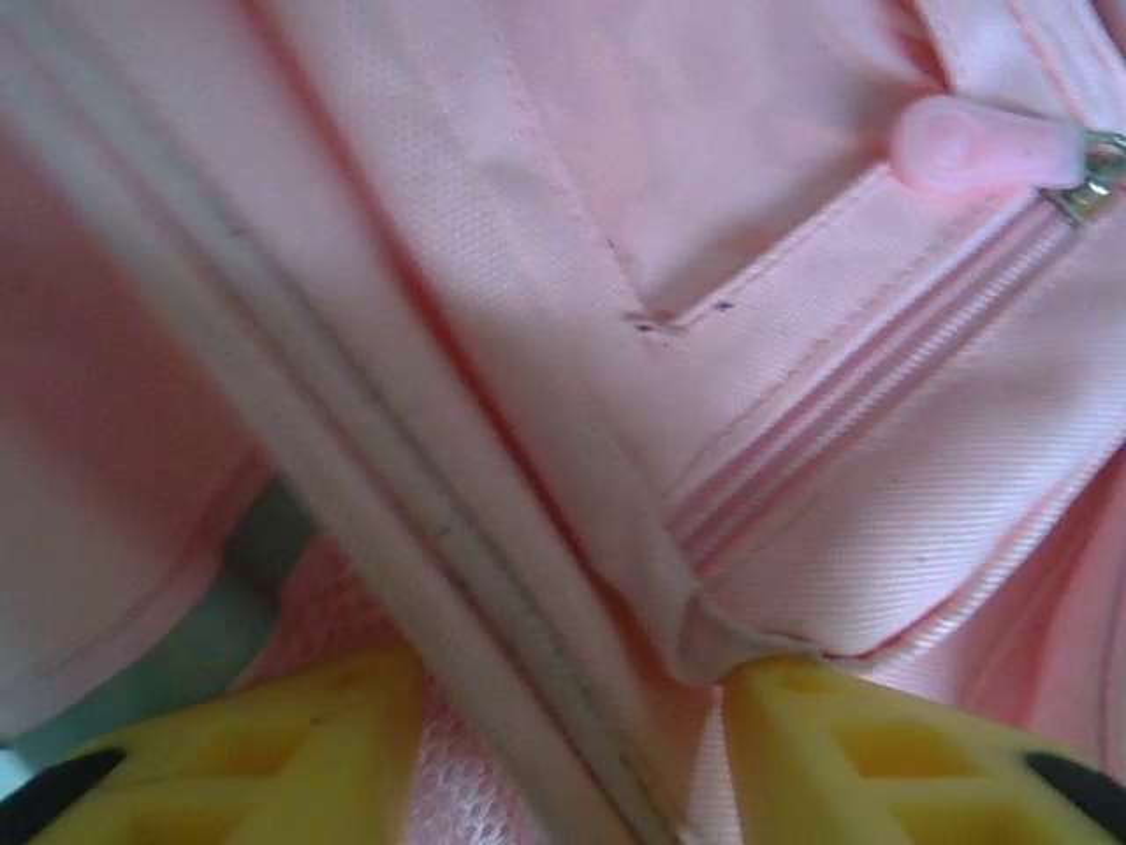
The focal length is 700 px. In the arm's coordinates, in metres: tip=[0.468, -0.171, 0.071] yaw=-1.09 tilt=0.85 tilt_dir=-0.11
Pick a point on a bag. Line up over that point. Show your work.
Bag: pixel (671, 356)
Going straight down, the gripper lands at: (570, 680)
Error right in the image: about 0.008 m
Error up in the image: about 0.043 m
Image right, in the arm's axes = (cos(yaw), sin(yaw)) = (cos(-1.09), sin(-1.09)) = (0.462, -0.887)
Image up, in the arm's axes = (-sin(yaw), cos(yaw)) = (0.887, 0.462)
Move = error right * image right + error up * image up = 0.008 * (0.462, -0.887) + 0.043 * (0.887, 0.462) = (0.042, 0.013) m
Target = tip + move = (0.468, -0.171) + (0.042, 0.013) = (0.510, -0.158) m
Length of the move = sqrt(0.042^2 + 0.013^2) = 0.044 m
Lined up to begin with (within 0.02 m)? 0.044 >= 0.02, so no
